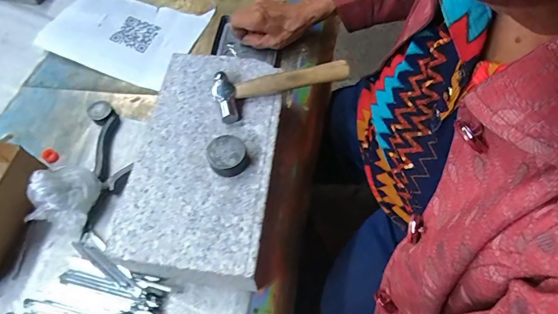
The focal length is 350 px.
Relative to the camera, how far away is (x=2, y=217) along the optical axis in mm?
377

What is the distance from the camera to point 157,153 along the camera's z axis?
14.37 inches

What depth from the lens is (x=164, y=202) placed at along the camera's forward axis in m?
0.341

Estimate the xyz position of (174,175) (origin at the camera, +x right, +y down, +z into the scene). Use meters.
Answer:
(-0.106, 0.018, 0.354)

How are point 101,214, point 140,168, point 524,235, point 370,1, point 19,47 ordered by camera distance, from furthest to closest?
1. point 19,47
2. point 370,1
3. point 101,214
4. point 140,168
5. point 524,235

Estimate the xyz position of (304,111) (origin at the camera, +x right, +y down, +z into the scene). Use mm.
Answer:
(36, -63, 489)

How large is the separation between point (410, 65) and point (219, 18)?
0.325 meters

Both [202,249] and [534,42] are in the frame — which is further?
[202,249]

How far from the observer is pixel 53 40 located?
0.513m

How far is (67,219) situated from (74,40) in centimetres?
27.8

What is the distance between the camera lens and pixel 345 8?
476 mm

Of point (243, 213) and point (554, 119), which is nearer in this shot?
point (554, 119)

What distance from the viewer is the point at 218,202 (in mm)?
340

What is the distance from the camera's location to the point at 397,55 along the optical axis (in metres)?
0.386

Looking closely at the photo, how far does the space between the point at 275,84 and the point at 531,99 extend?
10.39 inches

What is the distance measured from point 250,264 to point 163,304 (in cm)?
12.4

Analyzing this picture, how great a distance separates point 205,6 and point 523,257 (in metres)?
0.546

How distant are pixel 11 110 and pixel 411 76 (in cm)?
52.6

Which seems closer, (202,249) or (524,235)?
(524,235)

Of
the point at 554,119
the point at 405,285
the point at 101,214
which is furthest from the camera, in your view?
the point at 101,214

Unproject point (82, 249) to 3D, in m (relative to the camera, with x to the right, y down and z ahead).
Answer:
(-0.222, 0.104, 0.397)

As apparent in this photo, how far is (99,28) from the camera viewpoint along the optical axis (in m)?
0.539

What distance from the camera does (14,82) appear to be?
20.21 inches
